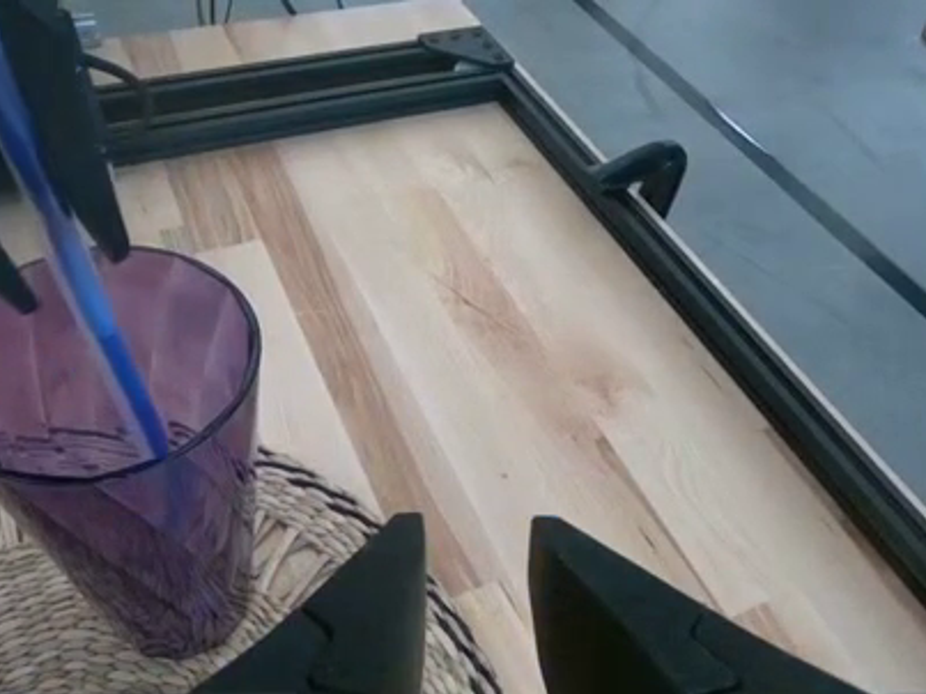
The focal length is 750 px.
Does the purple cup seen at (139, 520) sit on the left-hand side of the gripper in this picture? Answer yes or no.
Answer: yes
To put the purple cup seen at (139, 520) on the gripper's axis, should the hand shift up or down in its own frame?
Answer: down
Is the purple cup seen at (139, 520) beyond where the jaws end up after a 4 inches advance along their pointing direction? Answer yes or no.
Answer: no
